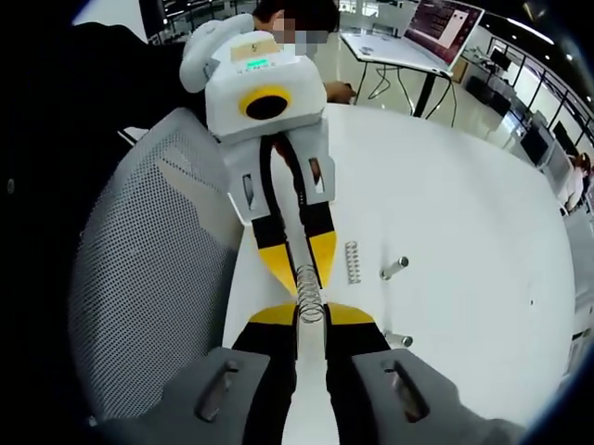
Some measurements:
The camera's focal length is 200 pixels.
Depth to the point at (156,299), please. In cm, please. No need to be exact. -> 16 cm
Tell me how far into the scene the point at (292,282) sits, measured from the camera. In cm, please. No need to be exact. -> 15 cm
Guess how far the point at (274,250) is from the lens. In cm, please. No need to be exact. -> 14 cm
Give the depth of the loose spring at pixel (352,262) relative to the camera. In cm, please. No need to be exact. -> 24 cm
Let me know the depth of the point at (137,173). In cm, please. No need to be exact. -> 15 cm
How far is the point at (139,197) from where the picture was taken (cm)? No need to be exact. -> 15 cm
